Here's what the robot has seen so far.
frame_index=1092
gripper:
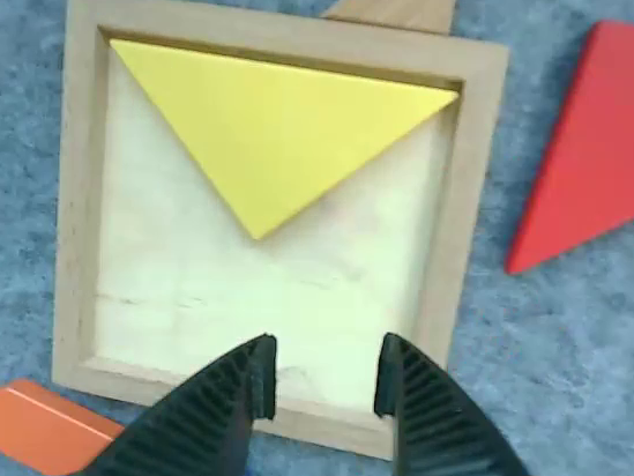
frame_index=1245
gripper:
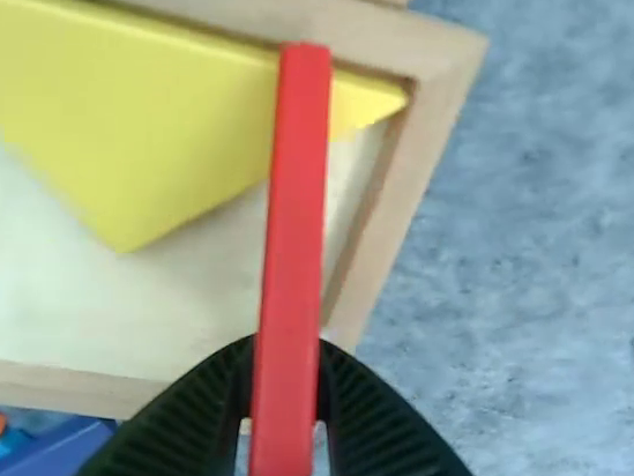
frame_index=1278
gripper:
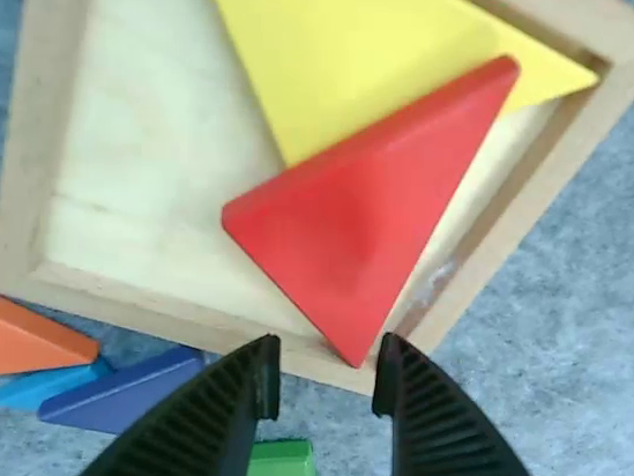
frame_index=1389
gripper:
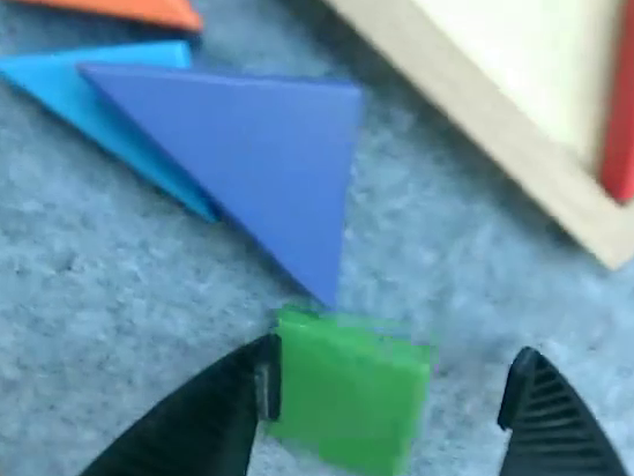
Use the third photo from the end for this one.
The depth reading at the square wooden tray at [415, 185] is 107 millimetres.
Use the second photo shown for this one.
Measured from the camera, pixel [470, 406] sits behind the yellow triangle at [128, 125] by 67 millimetres.
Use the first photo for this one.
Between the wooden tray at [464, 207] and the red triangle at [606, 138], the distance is 38 millimetres.
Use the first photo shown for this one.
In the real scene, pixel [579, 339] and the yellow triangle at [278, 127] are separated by 105 millimetres, point to point.
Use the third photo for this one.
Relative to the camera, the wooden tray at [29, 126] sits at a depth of 110 millimetres.
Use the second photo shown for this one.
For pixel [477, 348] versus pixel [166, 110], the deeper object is pixel [477, 348].
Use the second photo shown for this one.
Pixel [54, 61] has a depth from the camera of 90 millimetres.
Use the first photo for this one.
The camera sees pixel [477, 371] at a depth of 157 millimetres.
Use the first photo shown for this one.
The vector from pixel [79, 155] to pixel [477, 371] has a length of 135 millimetres.
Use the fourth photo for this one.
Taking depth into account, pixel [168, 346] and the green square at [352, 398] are 46 millimetres apart.
